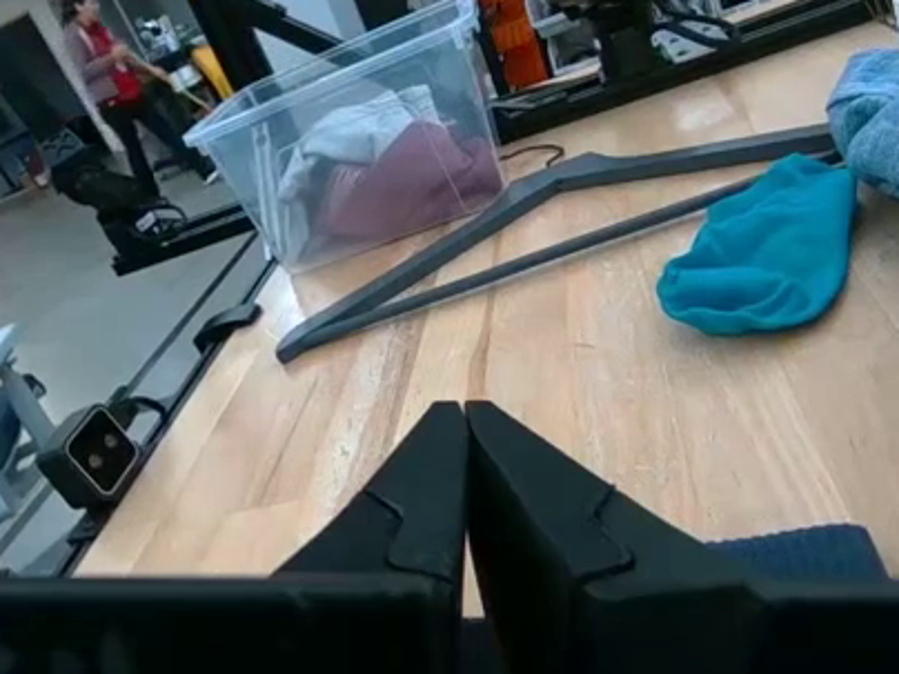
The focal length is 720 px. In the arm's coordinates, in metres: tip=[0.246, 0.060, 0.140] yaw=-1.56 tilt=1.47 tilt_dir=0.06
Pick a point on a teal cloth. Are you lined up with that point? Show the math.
Teal cloth: pixel (757, 279)
Going straight down, the gripper lands: below the picture
Gap right in the picture ≈ 0.121 m
Gap up in the picture ≈ 0.223 m
Picture right, in the arm's axes = (cos(yaw), sin(yaw)) = (cos(-1.56), sin(-1.56)) = (0.011, -1.000)
Picture up, in the arm's axes = (-sin(yaw), cos(yaw)) = (1.000, 0.011)
Move = gap right * picture right + gap up * picture up = 0.121 * (0.011, -1.000) + 0.223 * (1.000, 0.011) = (0.224, -0.119) m
Target = tip + move = (0.246, 0.060) + (0.224, -0.119) = (0.470, -0.059) m
Length of the move = sqrt(0.224^2 + (-0.119)^2) = 0.254 m
Lined up (within 0.02 m)? 0.254 >= 0.02, so no
